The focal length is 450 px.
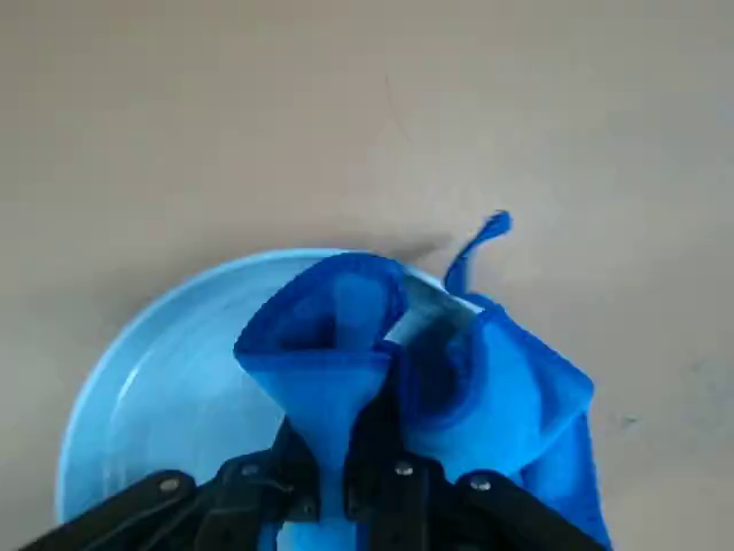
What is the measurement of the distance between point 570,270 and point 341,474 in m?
0.137

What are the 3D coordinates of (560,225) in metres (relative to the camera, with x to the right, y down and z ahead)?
(0.084, -0.024, 0.196)

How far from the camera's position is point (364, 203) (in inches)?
7.62

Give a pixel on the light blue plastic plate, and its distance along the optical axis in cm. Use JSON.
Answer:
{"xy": [150, 379], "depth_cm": 18.2}

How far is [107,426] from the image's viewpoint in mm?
178

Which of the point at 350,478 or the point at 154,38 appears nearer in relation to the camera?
the point at 350,478

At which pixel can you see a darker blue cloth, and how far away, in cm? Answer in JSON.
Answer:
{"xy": [345, 328], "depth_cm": 14.3}

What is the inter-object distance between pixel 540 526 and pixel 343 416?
0.186 ft

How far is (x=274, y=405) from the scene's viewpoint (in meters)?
0.192

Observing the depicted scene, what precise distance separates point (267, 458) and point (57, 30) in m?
0.201

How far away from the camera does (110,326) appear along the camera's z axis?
19.3 cm

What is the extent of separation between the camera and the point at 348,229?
0.636ft

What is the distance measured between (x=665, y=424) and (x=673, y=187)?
0.107m

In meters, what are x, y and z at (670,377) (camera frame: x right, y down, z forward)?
(0.136, 0.044, 0.199)

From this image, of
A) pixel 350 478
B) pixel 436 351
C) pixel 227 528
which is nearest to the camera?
pixel 227 528

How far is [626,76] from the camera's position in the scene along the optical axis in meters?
0.194

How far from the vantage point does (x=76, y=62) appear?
189 millimetres

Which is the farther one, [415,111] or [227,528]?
[415,111]

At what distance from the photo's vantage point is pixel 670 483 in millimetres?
201
